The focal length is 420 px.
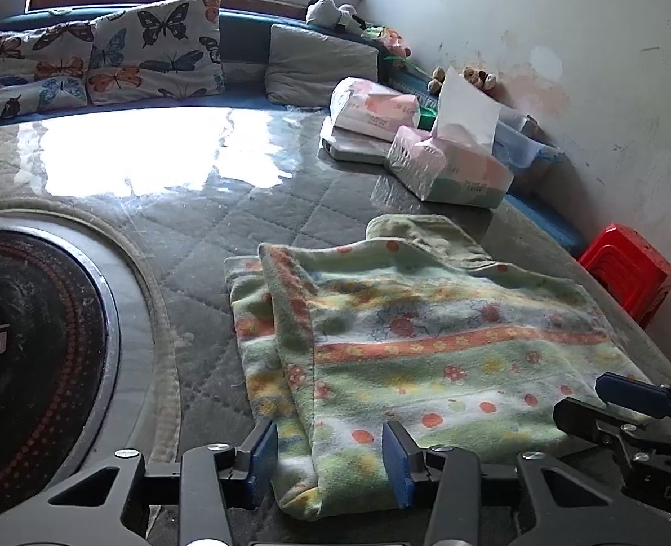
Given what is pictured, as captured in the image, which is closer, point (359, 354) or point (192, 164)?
point (359, 354)

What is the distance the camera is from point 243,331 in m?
0.208

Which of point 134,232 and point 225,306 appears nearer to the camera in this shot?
point 225,306

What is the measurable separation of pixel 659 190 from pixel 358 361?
167.7cm

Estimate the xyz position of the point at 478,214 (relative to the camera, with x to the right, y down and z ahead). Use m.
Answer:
(0.161, -0.069, 0.454)

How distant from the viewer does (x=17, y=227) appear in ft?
0.767

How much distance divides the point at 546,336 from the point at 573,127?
1709mm

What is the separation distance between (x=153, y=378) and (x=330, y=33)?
7.138 feet

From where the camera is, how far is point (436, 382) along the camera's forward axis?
202 mm

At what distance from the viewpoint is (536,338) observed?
24.9 centimetres

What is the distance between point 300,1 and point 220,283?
280.8 centimetres

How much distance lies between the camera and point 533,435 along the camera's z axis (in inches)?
7.23

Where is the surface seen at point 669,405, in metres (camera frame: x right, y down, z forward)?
(0.215, 0.075, 0.194)

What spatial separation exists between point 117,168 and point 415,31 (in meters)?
2.442

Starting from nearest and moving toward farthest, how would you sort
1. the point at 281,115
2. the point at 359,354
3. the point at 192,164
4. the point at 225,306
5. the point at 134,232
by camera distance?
the point at 359,354
the point at 225,306
the point at 134,232
the point at 192,164
the point at 281,115

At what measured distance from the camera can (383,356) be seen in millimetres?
203

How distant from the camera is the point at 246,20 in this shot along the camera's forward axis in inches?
65.84

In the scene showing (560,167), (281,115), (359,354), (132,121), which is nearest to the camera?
(359,354)

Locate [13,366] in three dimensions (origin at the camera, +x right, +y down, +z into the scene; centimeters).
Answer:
(-15.9, 4.0, 15.8)

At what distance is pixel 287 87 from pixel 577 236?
1397 millimetres

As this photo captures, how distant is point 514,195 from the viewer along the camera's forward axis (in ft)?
5.164

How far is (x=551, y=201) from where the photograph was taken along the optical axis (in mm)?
1682

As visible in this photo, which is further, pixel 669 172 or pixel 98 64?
pixel 98 64
